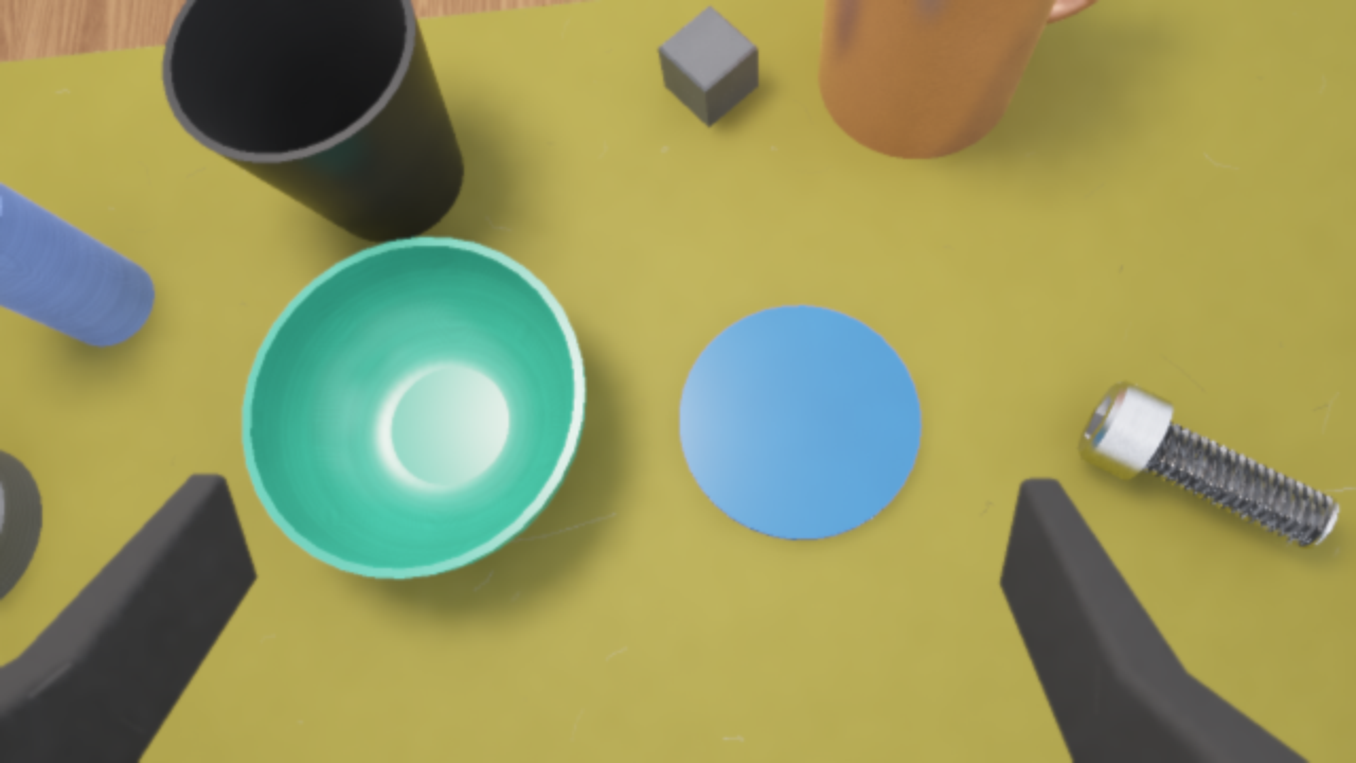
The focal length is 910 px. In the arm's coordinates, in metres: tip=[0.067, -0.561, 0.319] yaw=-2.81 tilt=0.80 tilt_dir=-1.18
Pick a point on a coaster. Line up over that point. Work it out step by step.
Coaster: at (799, 422)
Spot straight below the gripper: (719, 605)
Gap right in the image ≈ 0.030 m
Gap up in the image ≈ 0.066 m
Image right, in the arm's axes = (cos(yaw), sin(yaw)) = (cos(-2.81), sin(-2.81)) = (-0.946, -0.326)
Image up, in the arm's axes = (-sin(yaw), cos(yaw)) = (0.326, -0.946)
Move = gap right * image right + gap up * image up = 0.030 * (-0.946, -0.326) + 0.066 * (0.326, -0.946) = (-0.007, -0.072) m
Target = tip + move = (0.067, -0.561) + (-0.007, -0.072) = (0.060, -0.633) m
Length of the move = sqrt((-0.007)^2 + (-0.072)^2) = 0.072 m
Lined up to begin with (within 0.02 m)? 0.072 >= 0.02, so no
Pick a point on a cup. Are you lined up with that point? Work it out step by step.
Cup: at (310, 96)
Spot straight below the gripper: (719, 605)
Gap right in the image ≈ -0.162 m
Gap up in the image ≈ 0.196 m
Image right, in the arm's axes = (cos(yaw), sin(yaw)) = (cos(-2.81), sin(-2.81)) = (-0.946, -0.326)
Image up, in the arm's axes = (-sin(yaw), cos(yaw)) = (0.326, -0.946)
Move = gap right * image right + gap up * image up = -0.162 * (-0.946, -0.326) + 0.196 * (0.326, -0.946) = (0.217, -0.133) m
Target = tip + move = (0.067, -0.561) + (0.217, -0.133) = (0.284, -0.694) m
Length of the move = sqrt(0.217^2 + (-0.133)^2) = 0.255 m
Lined up (within 0.02 m)? 0.255 >= 0.02, so no
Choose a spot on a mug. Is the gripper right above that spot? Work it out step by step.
Mug: at (926, 68)
Spot straight below the gripper: (719, 605)
Gap right in the image ≈ 0.074 m
Gap up in the image ≈ 0.175 m
Image right, in the arm's axes = (cos(yaw), sin(yaw)) = (cos(-2.81), sin(-2.81)) = (-0.946, -0.326)
Image up, in the arm's axes = (-sin(yaw), cos(yaw)) = (0.326, -0.946)
Move = gap right * image right + gap up * image up = 0.074 * (-0.946, -0.326) + 0.175 * (0.326, -0.946) = (-0.013, -0.190) m
Target = tip + move = (0.067, -0.561) + (-0.013, -0.190) = (0.054, -0.751) m
Length of the move = sqrt((-0.013)^2 + (-0.190)^2) = 0.190 m
Lined up (within 0.02 m)? 0.190 >= 0.02, so no
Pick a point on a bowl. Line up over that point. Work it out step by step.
Bowl: at (414, 407)
Spot straight below the gripper: (719, 605)
Gap right in the image ≈ -0.118 m
Gap up in the image ≈ 0.074 m
Image right, in the arm's axes = (cos(yaw), sin(yaw)) = (cos(-2.81), sin(-2.81)) = (-0.946, -0.326)
Image up, in the arm's axes = (-sin(yaw), cos(yaw)) = (0.326, -0.946)
Move = gap right * image right + gap up * image up = -0.118 * (-0.946, -0.326) + 0.074 * (0.326, -0.946) = (0.136, -0.032) m
Target = tip + move = (0.067, -0.561) + (0.136, -0.032) = (0.203, -0.593) m
Length of the move = sqrt(0.136^2 + (-0.032)^2) = 0.140 m
Lined up to begin with (within 0.02 m)? 0.140 >= 0.02, so no
